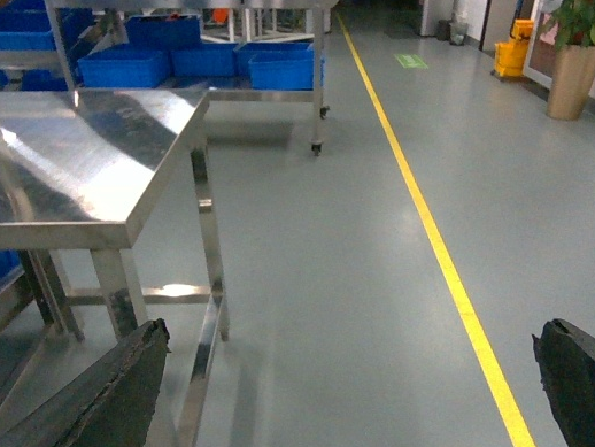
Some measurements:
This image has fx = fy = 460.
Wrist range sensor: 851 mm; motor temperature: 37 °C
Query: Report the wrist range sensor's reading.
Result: 851 mm
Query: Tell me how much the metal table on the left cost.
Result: I can't tell the table's price from a photo.
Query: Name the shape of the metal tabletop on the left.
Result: Flat and rectangular
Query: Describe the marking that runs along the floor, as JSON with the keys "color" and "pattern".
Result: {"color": "yellow", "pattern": "solid line"}
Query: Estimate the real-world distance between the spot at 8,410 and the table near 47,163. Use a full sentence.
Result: Measured point to point, the spot at 8,410 and the table near 47,163 are 86.8 cm apart.
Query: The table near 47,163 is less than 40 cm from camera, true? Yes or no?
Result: no
